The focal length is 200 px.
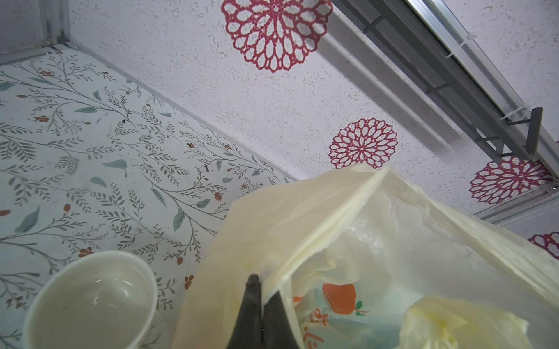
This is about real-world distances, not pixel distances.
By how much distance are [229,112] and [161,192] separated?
26.5cm

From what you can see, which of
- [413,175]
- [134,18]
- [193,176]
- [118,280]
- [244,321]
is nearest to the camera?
[244,321]

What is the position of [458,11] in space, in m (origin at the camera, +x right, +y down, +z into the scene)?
(0.326, -0.254, 0.329)

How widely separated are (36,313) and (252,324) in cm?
18.1

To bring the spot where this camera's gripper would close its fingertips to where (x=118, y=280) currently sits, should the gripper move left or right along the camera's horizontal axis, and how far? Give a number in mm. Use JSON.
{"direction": "left", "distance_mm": 167}

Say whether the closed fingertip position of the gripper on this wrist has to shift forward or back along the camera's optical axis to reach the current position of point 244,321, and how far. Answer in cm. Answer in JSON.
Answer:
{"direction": "back", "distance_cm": 2.8}

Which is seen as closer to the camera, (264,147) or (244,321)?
(244,321)

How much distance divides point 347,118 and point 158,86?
0.47 m

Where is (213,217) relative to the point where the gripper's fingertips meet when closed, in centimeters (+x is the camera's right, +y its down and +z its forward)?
(-9.3, 2.4, 25.9)

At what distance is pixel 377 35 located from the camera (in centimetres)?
29.2

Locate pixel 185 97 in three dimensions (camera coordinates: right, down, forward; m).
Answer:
(-0.199, -0.178, 0.492)

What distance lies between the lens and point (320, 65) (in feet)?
1.38

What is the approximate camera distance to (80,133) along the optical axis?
12.39 inches

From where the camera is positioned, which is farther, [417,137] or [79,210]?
[417,137]

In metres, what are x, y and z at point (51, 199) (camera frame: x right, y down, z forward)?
(-0.270, 0.031, 0.247)

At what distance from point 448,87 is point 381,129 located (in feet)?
0.61

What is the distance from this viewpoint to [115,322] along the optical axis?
0.21m

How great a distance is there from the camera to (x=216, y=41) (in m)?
0.41

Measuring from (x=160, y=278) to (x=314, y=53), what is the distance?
461 millimetres

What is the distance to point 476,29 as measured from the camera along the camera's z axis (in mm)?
337

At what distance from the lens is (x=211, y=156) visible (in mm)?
440

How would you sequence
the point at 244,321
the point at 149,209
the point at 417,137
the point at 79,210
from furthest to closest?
the point at 417,137, the point at 149,209, the point at 79,210, the point at 244,321

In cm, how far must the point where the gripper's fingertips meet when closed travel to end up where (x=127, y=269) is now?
18.6

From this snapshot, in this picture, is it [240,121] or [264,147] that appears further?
[264,147]

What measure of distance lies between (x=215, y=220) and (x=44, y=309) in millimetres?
219

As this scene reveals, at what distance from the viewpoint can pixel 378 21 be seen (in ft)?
0.90

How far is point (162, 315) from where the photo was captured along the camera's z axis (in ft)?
0.78
